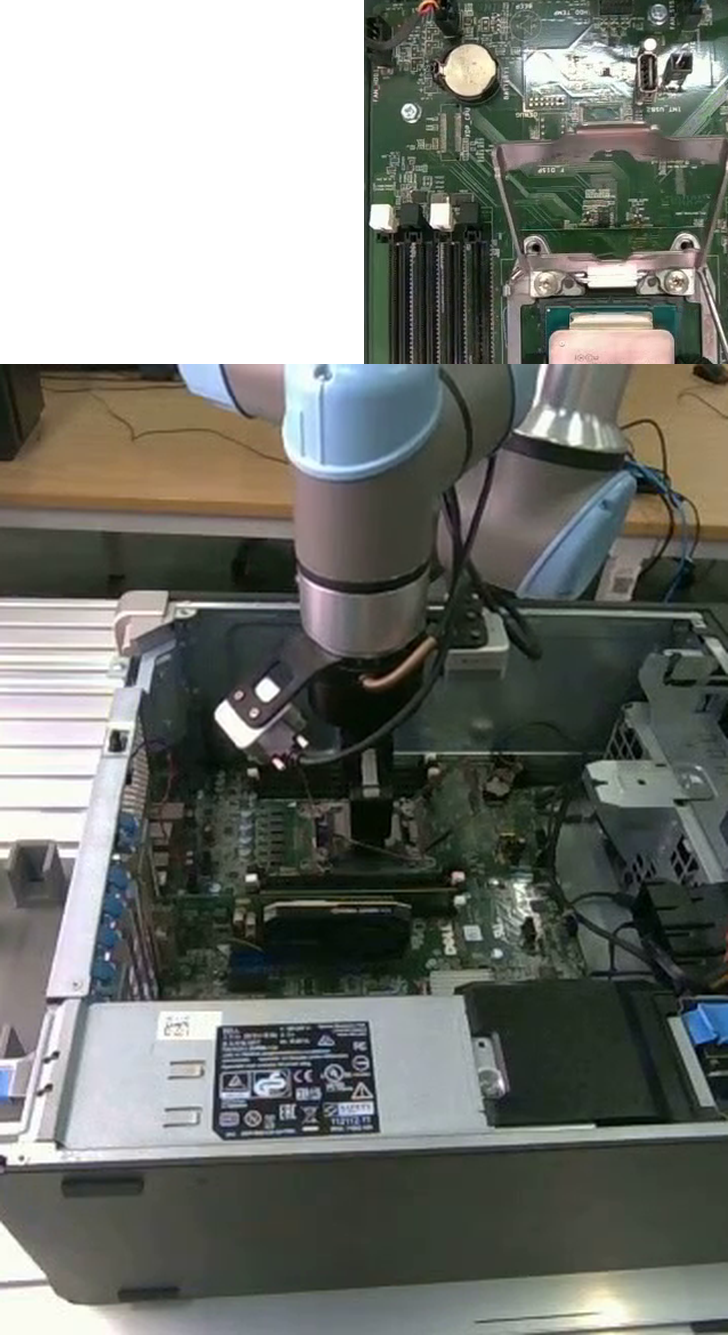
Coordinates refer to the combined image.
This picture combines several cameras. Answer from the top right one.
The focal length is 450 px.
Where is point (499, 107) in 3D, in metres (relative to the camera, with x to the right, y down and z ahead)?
(-0.017, -0.028, 0.175)

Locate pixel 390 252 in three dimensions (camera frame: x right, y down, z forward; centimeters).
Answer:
(-5.7, 2.6, 17.0)

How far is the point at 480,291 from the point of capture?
0.547ft

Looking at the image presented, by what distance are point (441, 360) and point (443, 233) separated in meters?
0.046

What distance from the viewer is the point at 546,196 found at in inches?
6.66

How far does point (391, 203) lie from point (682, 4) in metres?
0.133

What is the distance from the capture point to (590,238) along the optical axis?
0.544 ft

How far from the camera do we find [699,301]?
15.7 cm

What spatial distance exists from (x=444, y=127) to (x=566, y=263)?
0.069 m

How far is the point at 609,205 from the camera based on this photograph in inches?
6.55

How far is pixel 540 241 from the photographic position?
0.168 metres

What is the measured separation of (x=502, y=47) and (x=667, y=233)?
3.69 inches

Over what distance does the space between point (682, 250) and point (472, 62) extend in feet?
0.339

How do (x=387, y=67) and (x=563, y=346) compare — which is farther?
(x=387, y=67)

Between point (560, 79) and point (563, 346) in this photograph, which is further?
point (560, 79)

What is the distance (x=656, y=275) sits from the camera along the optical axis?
6.21 inches

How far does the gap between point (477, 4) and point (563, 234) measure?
0.309 ft

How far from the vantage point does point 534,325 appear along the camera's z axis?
0.162 m

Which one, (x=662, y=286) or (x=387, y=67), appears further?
(x=387, y=67)

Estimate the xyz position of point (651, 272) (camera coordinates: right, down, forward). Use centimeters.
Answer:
(3.8, 3.2, 15.8)

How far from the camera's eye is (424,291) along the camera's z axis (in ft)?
0.552
